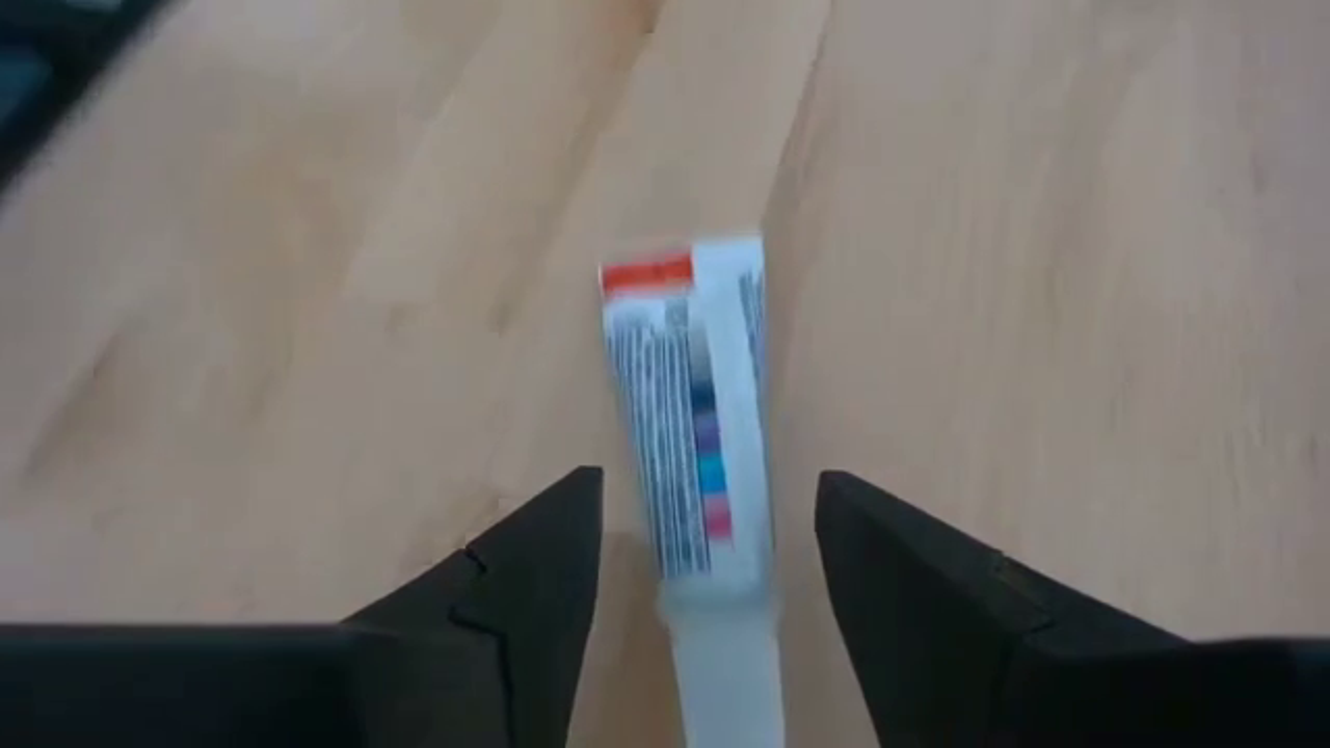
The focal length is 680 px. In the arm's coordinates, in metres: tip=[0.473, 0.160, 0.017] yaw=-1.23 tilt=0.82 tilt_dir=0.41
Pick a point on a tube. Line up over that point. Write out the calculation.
Tube: pixel (697, 416)
Spot straight below the gripper: (724, 504)
Error right in the image ≈ -0.004 m
Error up in the image ≈ 0.016 m
Image right, in the arm's axes = (cos(yaw), sin(yaw)) = (cos(-1.23), sin(-1.23)) = (0.334, -0.942)
Image up, in the arm's axes = (-sin(yaw), cos(yaw)) = (0.942, 0.334)
Move = error right × image right + error up × image up = -0.004 × (0.334, -0.942) + 0.016 × (0.942, 0.334) = (0.014, 0.009) m
New position = tip + move = (0.473, 0.160) + (0.014, 0.009) = (0.487, 0.169) m
Distance to move = √(0.014² + 0.009²) = 0.017 m
Lined up before the move (within 0.02 m)? 0.017 < 0.02, so yes
